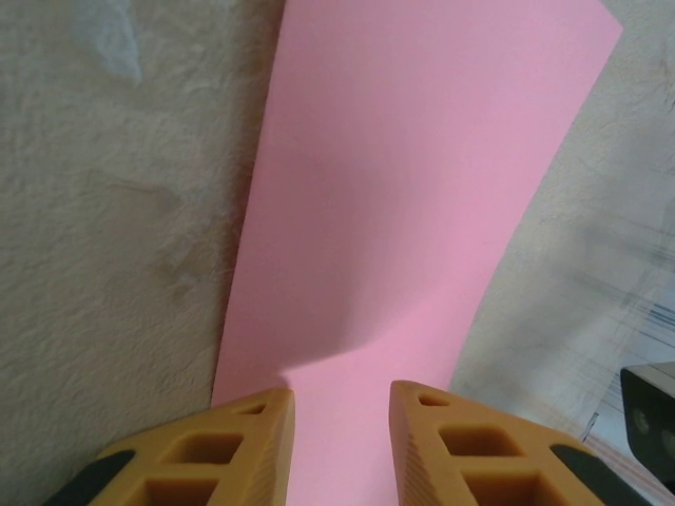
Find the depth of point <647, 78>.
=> 0.163 meters
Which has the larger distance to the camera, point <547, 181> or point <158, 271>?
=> Point <547, 181>
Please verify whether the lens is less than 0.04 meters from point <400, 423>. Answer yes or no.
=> No
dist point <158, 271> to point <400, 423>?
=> 0.053 meters
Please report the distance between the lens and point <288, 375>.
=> 0.090 meters
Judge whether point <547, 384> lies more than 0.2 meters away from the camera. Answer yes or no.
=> Yes
